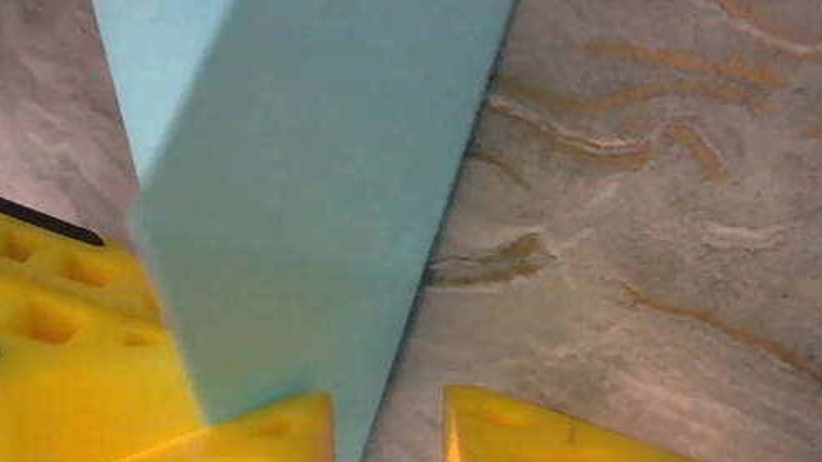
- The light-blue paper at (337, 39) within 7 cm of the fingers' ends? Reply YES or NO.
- YES
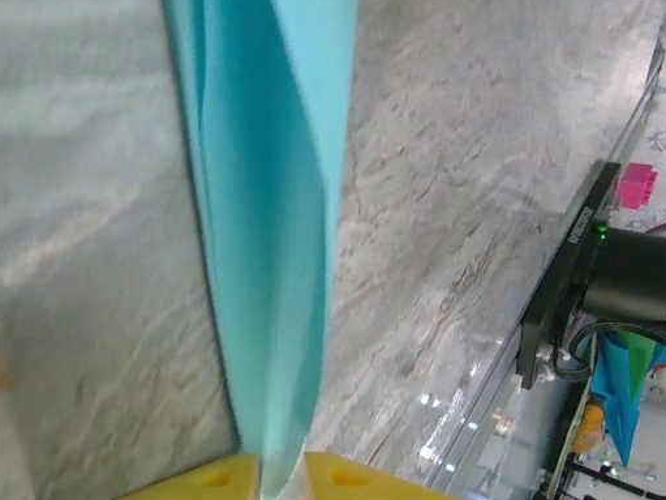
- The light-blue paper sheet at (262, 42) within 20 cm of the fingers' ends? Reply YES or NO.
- YES
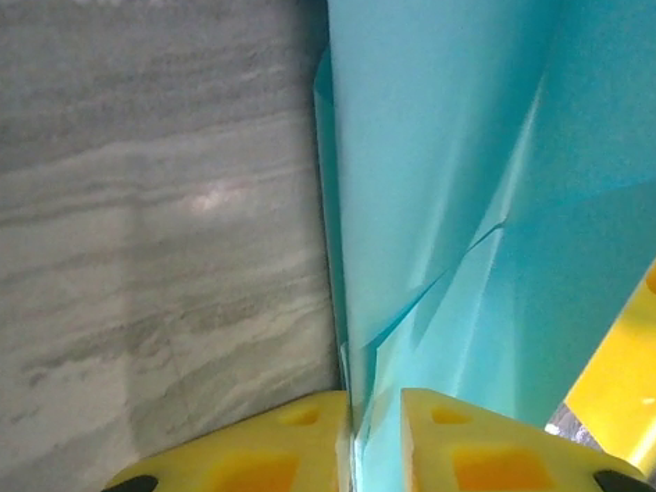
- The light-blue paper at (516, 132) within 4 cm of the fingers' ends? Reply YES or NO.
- NO
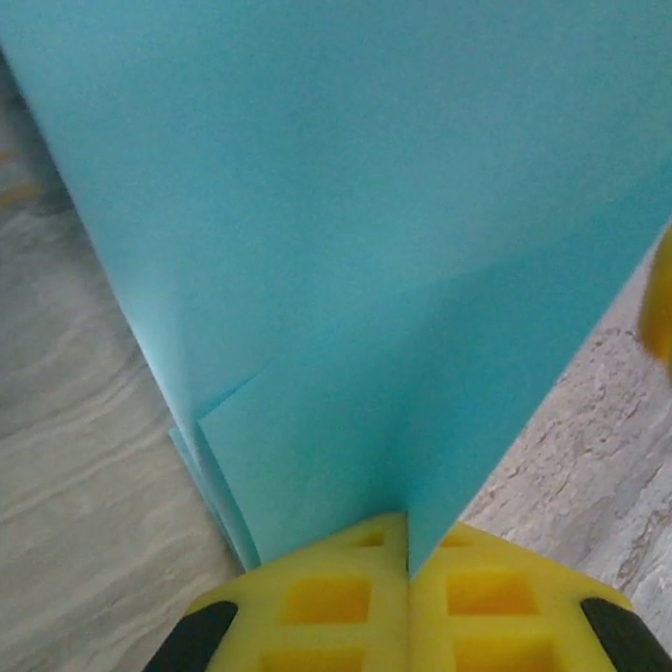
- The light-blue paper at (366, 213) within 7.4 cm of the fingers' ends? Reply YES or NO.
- YES
